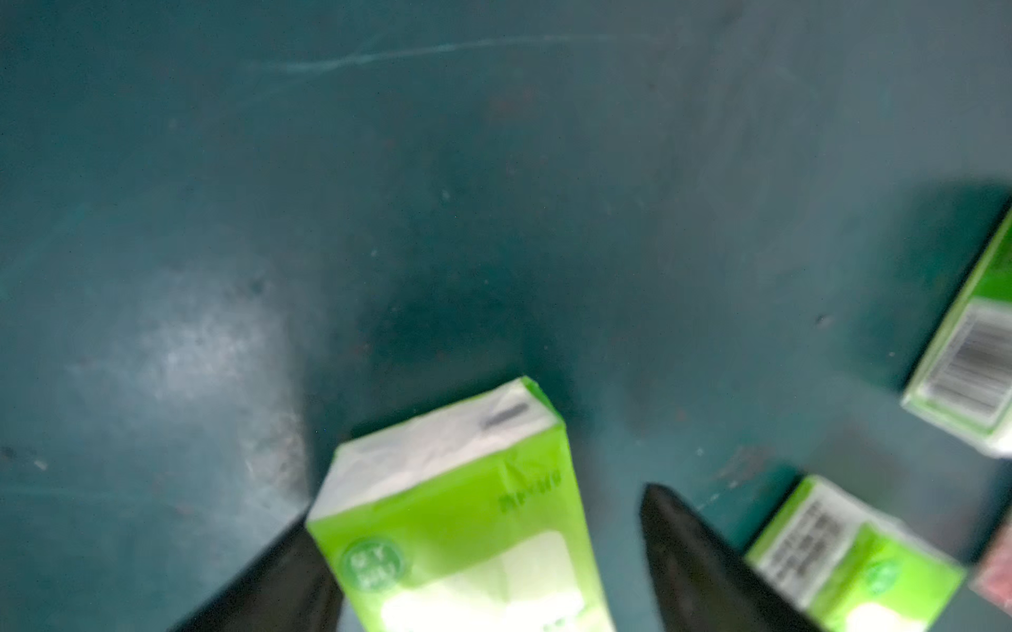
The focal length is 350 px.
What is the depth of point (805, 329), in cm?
10.8
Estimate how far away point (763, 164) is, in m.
0.091
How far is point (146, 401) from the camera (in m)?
0.080
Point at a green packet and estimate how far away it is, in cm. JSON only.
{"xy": [448, 525], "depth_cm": 6.7}
